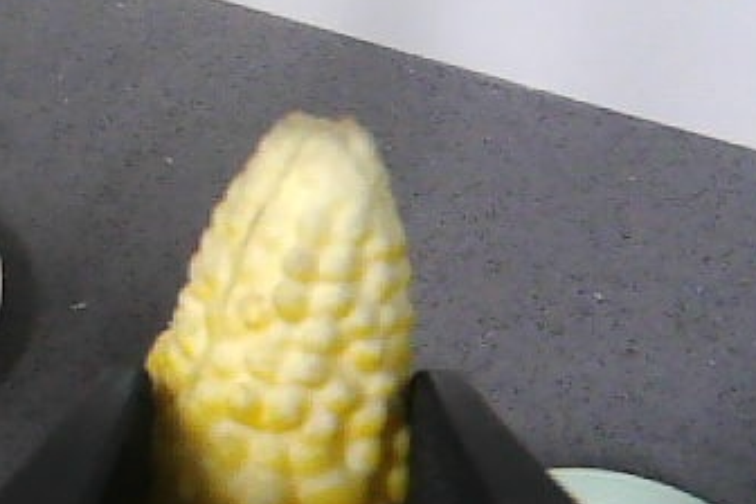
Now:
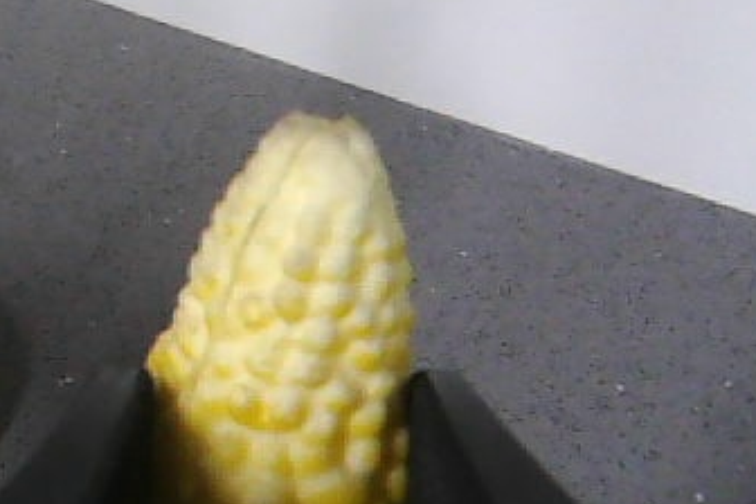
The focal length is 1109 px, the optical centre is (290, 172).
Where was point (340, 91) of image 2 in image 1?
[331, 39]
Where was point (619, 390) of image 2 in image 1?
[598, 298]
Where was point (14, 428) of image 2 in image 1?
[32, 349]
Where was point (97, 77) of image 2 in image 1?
[97, 33]
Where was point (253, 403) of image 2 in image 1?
moved
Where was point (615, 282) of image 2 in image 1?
[593, 203]
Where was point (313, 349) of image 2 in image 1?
moved
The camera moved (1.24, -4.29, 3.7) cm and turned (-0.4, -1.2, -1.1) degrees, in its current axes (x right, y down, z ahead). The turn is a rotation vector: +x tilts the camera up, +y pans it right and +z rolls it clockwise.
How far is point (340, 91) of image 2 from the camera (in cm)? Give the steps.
Match in image 1: (331, 39)
Lens distortion: small
Without the rotation = (331, 39) rotated by (0.4, 1.2, 1.1) degrees = (357, 32)
Disparity in y = 32 - 91 = -59 px
Pixels from centre = 32 - 172 = -140 px
Depth = (focal length * move down - pixels from centre * move ahead) / disparity = (1109 * (-4.29) - (-140) * 3.7) / (-59) = (-4757.61 - (-518)) / (-59) = -4239.61 / (-59) = 71.9 cm
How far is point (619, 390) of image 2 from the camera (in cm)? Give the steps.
Match in image 1: (598, 298)
Lens distortion: small
Without the rotation = (598, 298) rotated by (0.4, 1.2, 1.1) degrees = (620, 297)
Disparity in y = 297 - 390 = -93 px
Pixels from centre = 297 - 172 = 125 px
Depth = (focal length * move down - pixels from centre * move ahead) / disparity = (1109 * (-4.29) - 125 * 3.7) / (-93) = (-4757.61 - 462.5) / (-93) = -5220.11 / (-93) = 56.1 cm
